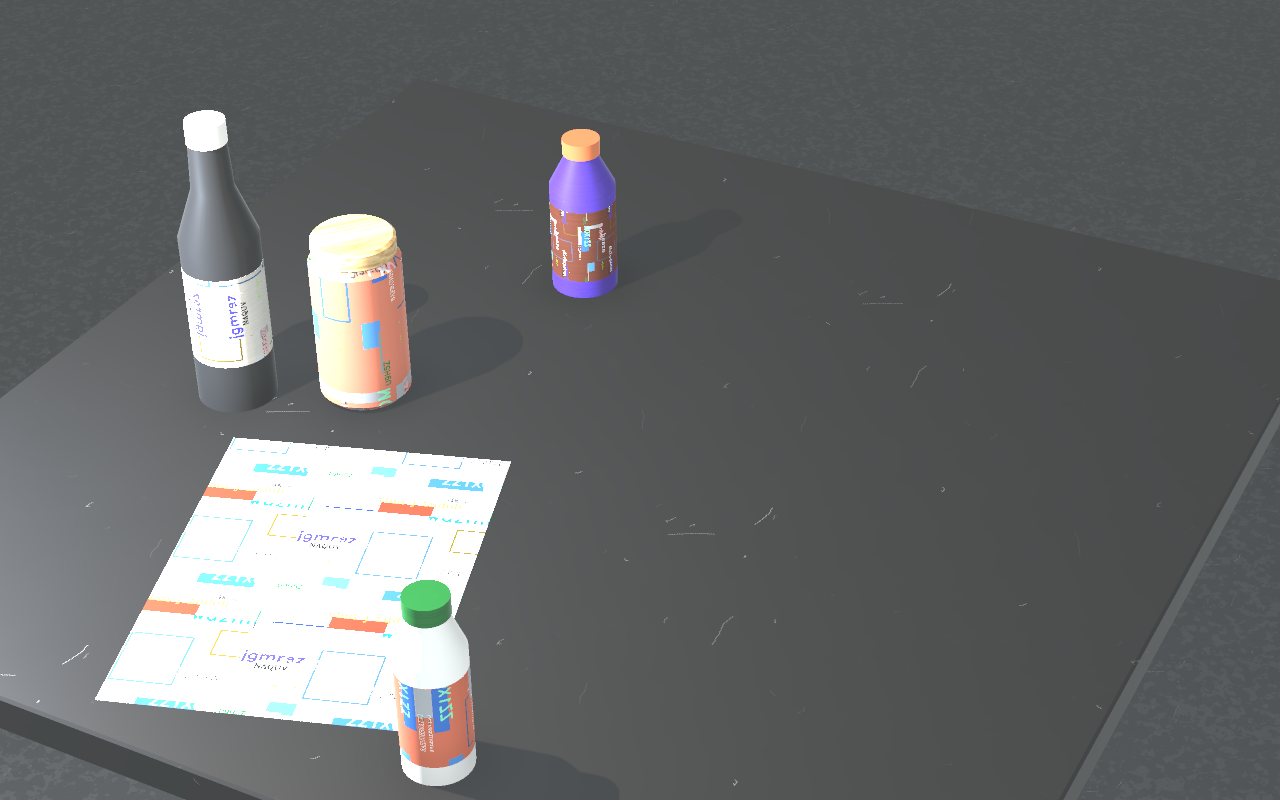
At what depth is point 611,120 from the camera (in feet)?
12.671

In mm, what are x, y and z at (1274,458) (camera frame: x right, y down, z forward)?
(795, 73, 3082)

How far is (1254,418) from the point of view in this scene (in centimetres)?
182.3

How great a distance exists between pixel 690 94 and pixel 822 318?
2.031 m

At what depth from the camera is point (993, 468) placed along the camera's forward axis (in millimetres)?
1776

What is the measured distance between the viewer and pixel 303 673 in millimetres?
1598

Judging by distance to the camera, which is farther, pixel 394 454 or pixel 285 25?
pixel 285 25

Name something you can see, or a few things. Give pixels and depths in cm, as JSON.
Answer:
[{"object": "jar", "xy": [359, 312], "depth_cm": 179.4}]

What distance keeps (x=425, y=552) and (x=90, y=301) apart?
1.856 metres

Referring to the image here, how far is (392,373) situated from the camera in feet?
6.021

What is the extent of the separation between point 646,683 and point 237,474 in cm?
37.9

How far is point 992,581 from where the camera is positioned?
5.470 ft

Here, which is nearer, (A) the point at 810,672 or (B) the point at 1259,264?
(A) the point at 810,672

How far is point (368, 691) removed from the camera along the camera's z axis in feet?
5.191

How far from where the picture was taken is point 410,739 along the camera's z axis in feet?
4.899

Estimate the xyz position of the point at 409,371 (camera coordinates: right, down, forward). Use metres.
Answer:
(-0.174, -0.022, 1.858)

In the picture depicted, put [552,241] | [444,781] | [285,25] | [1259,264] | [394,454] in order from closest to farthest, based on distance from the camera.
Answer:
[444,781], [394,454], [552,241], [1259,264], [285,25]

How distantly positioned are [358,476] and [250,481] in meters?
0.078
